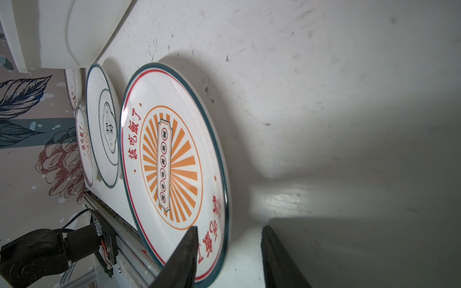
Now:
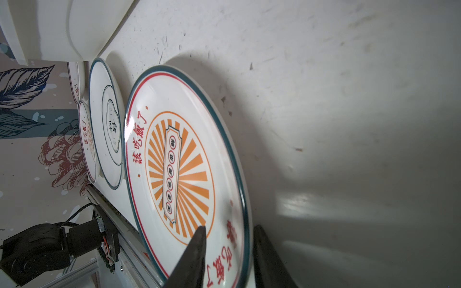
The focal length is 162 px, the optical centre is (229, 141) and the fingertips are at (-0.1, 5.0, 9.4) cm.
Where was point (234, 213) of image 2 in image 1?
[217, 188]
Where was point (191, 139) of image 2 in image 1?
[181, 128]
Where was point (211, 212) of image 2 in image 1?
[199, 192]
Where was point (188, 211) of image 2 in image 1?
[180, 196]
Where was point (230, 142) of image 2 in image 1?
[212, 125]
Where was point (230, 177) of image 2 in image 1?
[213, 157]
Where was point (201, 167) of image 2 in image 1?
[189, 152]
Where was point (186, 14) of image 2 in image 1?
[172, 19]
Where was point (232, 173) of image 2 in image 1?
[214, 153]
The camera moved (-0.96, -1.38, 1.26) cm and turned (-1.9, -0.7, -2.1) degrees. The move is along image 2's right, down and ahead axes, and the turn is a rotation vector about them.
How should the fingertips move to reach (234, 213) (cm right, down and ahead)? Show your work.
Same point in image 1: (217, 188)
Lens distortion: small
With the camera's turn undone = (217, 188) rotated by (1.9, 0.7, 2.1) degrees = (217, 182)
Disparity in y = 182 - 213 = -31 px
Pixels from centre = 182 - 141 = 41 px
Depth = (focal length × move down - pixels from centre × move ahead) / disparity = (162 × (-1.38) - 41 × 1.26) / (-31) = (-223.56 - 51.66) / (-31) = -275.22 / (-31) = 8.9 cm
Right of the camera ≈ 0.3 cm
Down from the camera ≈ 3.7 cm
From the fingertips = (right, down, depth) - fingertips = (0.3, 3.7, 8.9) - (-0.1, 5.0, 9.4) = (0.4, -1.3, -0.5) cm
Would closing now pinch that exact spot? maybe
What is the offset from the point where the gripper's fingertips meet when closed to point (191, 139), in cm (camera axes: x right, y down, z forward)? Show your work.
Same point in image 1: (181, 128)
Lens distortion: small
With the camera's turn undone = (181, 128) rotated by (1.9, 0.7, 2.1) degrees = (184, 121)
Disparity in y = 121 - 139 = -18 px
Pixels from centre = 121 - 141 = -20 px
Depth = (focal length × move down - pixels from centre × move ahead) / disparity = (162 × (-1.38) - (-20) × 1.26) / (-18) = (-223.56 - (-25.2)) / (-18) = -198.36 / (-18) = 11.0 cm
Right of the camera = (x - centre x) × depth / focal length = (191 - 229) × 11.0 / 162 = -2.6 cm
Down from the camera = (y - centre y) × depth / focal length = (139 - 141) × 11.0 / 162 = -0.1 cm
From the fingertips = (right, down, depth) - fingertips = (-2.6, -0.1, 11.0) - (-0.1, 5.0, 9.4) = (-2.5, -5.1, 1.6) cm
Would closing now pinch that exact spot? no
